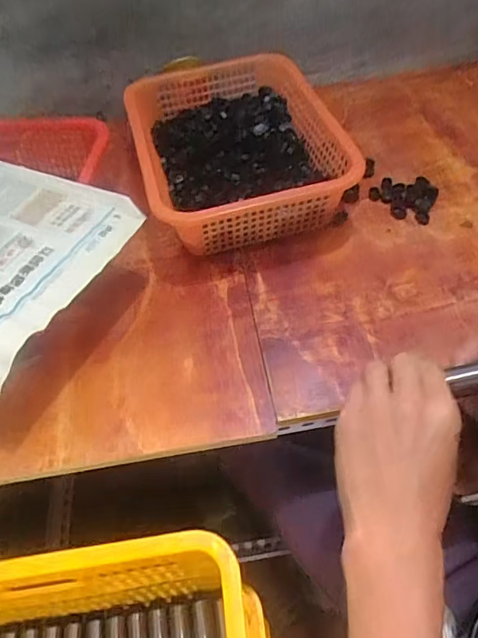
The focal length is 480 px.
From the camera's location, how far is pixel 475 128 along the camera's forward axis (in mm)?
716

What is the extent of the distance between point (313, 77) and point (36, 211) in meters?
0.508

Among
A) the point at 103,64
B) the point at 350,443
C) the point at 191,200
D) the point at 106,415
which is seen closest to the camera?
the point at 350,443

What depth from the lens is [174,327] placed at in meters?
0.546

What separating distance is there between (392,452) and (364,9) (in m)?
0.702

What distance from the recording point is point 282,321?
0.543 metres

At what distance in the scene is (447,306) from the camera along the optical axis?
534mm

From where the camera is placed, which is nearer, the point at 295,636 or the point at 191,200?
the point at 191,200

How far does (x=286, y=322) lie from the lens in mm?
541

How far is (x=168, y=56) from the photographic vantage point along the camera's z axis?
0.713m

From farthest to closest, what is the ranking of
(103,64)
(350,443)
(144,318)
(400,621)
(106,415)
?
(103,64) → (144,318) → (106,415) → (350,443) → (400,621)

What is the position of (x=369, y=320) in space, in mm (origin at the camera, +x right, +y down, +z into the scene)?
(144, 2, 532)

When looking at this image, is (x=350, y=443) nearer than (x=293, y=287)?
Yes

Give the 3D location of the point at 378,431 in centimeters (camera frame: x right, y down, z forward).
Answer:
(9.6, 7.7, 33.1)

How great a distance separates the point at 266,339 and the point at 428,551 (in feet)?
0.909

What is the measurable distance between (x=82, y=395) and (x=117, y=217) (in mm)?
193

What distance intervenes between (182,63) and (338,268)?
0.414 m

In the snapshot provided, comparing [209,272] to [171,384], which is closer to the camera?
[171,384]

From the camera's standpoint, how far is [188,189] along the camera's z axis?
644mm

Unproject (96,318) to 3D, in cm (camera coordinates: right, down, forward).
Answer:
(-16.5, 0.0, 55.9)

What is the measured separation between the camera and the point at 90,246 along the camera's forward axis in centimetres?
50.5

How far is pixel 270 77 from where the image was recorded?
749mm

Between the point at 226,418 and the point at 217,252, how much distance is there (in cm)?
22.3
